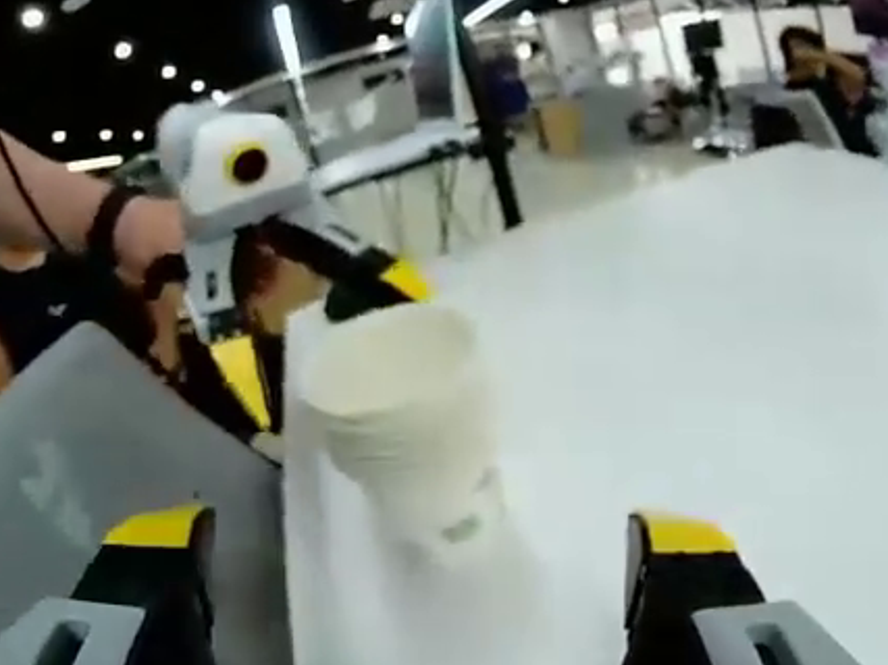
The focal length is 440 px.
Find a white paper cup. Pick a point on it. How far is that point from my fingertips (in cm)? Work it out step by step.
Where the fingertips would meet: at (453, 502), depth: about 12.8 cm
White paper cup: at (441, 501), depth: about 16.1 cm
Forward = object depth - fingertip depth = 16.1 - 12.8 = 3.3 cm
Right of the fingertips: about -0.1 cm
Down from the fingertips: about 1.4 cm
Total distance = sqrt(forward^2 + right^2 + down^2) = sqrt(3.3^2 + (-0.1)^2 + 1.4^2) = 3.6 cm
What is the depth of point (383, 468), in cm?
14.9
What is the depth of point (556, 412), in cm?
26.9
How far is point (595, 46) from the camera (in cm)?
455.7
